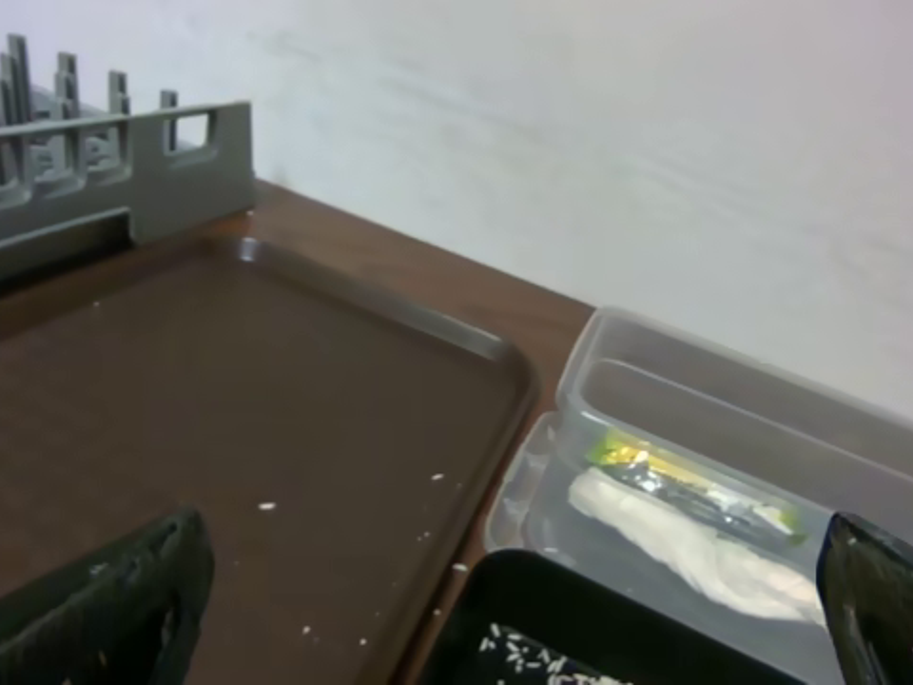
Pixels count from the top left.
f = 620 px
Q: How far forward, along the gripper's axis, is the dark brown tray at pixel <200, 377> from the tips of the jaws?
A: Approx. 252 mm
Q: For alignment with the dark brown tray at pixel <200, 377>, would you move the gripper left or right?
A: Left
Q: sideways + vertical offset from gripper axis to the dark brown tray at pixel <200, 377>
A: Left 184 mm and down 102 mm
